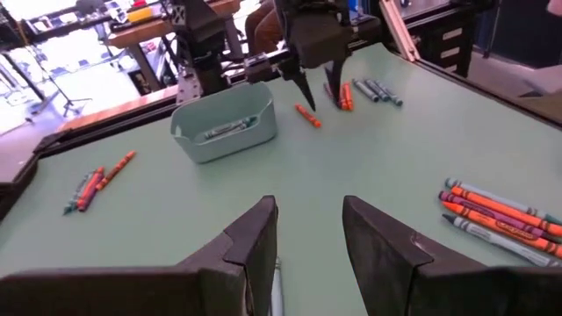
1. Compared with the right side of the image, does the left side show more or less of the orange crayon @ x=498, y=226? Return JSON.
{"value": "less"}
2. Poking the orange crayon @ x=498, y=226 so it moves toward the image's vertical centre line: right or left side? Return JSON.
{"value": "right"}
